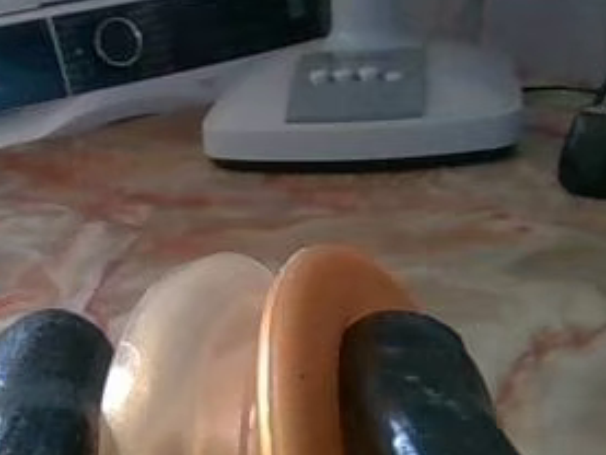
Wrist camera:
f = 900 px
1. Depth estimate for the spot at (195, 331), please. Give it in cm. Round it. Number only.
10
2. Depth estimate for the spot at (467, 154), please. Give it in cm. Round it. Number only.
67
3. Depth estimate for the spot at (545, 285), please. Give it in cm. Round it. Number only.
44
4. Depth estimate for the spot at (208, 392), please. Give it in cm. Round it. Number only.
9
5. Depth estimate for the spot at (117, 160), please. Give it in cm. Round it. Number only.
71
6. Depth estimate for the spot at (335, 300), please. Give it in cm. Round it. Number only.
9
